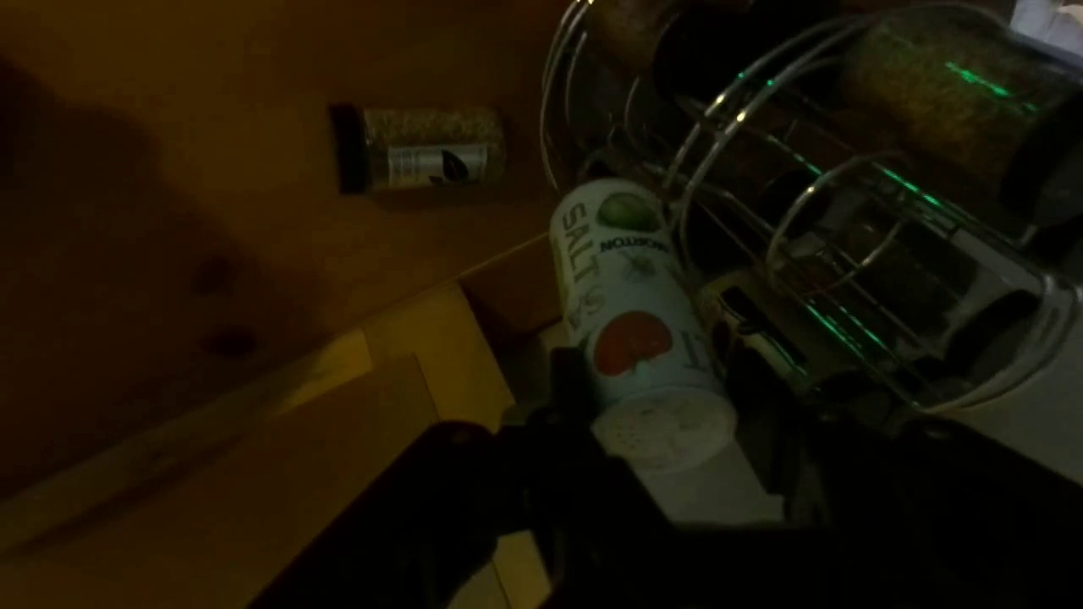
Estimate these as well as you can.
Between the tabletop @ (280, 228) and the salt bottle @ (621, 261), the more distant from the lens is the tabletop.
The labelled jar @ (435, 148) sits 321 millimetres from the camera.
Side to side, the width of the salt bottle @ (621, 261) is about 36 millimetres.
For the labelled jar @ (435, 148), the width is 42 millimetres.
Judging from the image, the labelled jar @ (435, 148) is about 89 millimetres long.
